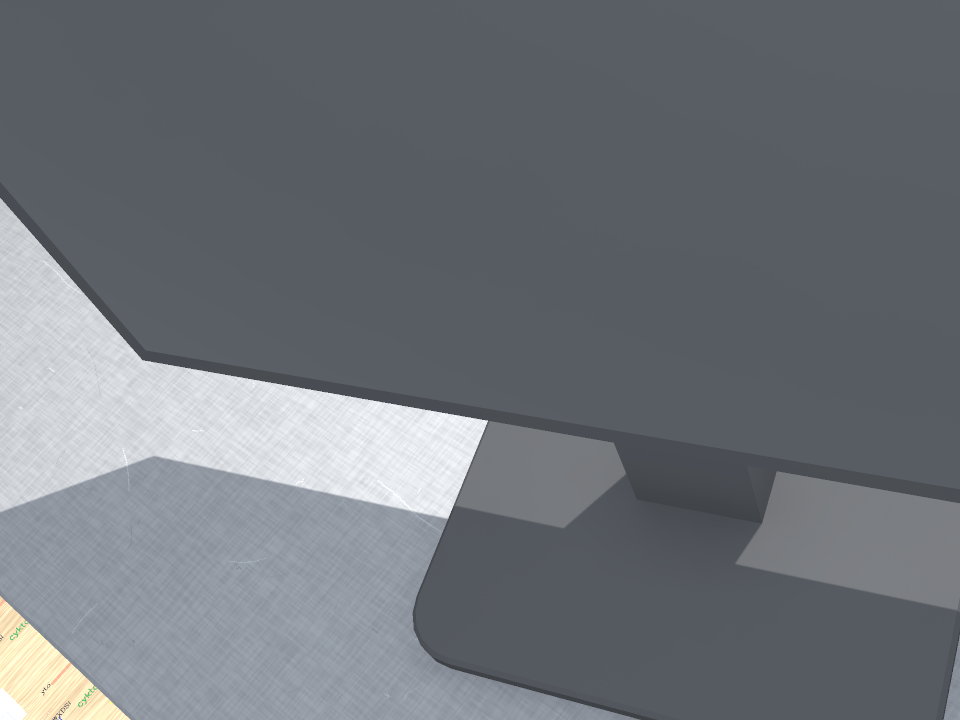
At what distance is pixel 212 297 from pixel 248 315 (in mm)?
16

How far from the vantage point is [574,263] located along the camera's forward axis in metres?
0.410

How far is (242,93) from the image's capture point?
0.396 meters

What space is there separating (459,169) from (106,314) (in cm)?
24.7

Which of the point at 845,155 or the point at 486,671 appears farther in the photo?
the point at 486,671

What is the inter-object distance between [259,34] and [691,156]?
0.126 meters

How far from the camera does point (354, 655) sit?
573 mm

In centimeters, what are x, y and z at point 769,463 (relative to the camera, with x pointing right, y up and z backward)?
(10.5, -3.8, -47.5)

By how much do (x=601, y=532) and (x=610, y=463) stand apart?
0.112 feet

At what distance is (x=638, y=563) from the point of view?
547 millimetres

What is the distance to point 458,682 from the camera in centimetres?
55.1

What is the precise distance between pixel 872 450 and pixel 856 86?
171mm

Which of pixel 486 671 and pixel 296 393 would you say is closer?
pixel 486 671

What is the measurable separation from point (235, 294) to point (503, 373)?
112 mm

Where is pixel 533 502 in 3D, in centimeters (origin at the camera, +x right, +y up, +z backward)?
(2.4, -6.3, -57.9)

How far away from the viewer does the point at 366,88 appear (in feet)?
1.221

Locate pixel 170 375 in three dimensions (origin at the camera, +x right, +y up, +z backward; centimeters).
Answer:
(-16.6, -0.8, -70.1)

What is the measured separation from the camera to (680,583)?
1.760ft

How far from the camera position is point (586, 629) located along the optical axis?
1.762ft

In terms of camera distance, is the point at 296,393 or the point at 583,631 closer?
the point at 583,631

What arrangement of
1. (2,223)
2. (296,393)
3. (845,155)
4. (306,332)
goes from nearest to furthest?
1. (845,155)
2. (306,332)
3. (296,393)
4. (2,223)

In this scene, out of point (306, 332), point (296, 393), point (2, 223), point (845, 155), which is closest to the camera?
point (845, 155)

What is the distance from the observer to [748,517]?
1.774ft
